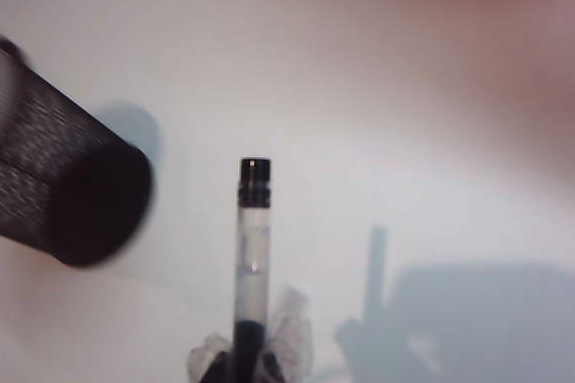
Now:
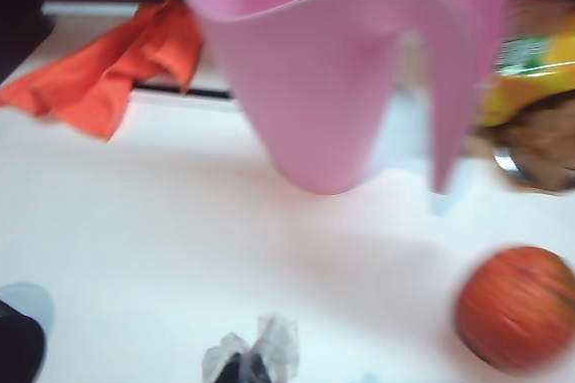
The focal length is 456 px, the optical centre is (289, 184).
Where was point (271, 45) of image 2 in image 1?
out of view
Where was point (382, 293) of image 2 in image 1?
out of view
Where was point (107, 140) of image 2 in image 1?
out of view
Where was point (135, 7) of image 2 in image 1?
out of view
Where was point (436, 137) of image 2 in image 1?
out of view
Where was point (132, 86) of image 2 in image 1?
out of view
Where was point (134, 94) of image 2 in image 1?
out of view
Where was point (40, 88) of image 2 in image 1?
out of view
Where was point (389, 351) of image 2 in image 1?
out of view
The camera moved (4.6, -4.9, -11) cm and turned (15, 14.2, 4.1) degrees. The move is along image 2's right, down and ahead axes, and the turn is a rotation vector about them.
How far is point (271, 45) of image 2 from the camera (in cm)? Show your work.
Match in image 1: out of view, so can't triangulate
Estimated depth ≈ 24.6 cm
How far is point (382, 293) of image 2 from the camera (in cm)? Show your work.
Match in image 1: out of view, so can't triangulate
Estimated depth ≈ 32.9 cm
